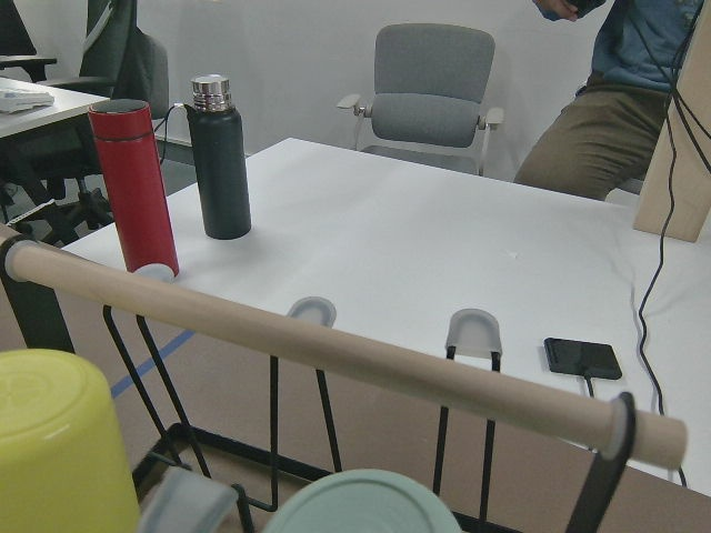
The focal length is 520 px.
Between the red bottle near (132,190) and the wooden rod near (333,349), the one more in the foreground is the wooden rod.
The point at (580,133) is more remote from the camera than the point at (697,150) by 0.296 m.
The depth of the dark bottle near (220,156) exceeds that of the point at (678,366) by 0.138 m.
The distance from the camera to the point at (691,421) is 0.503 m.
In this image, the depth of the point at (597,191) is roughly 1.047 m.
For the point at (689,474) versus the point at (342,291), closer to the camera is the point at (689,474).
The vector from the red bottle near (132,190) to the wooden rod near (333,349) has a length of 0.514 m.
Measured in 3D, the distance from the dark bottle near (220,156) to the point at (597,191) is 0.756 m.
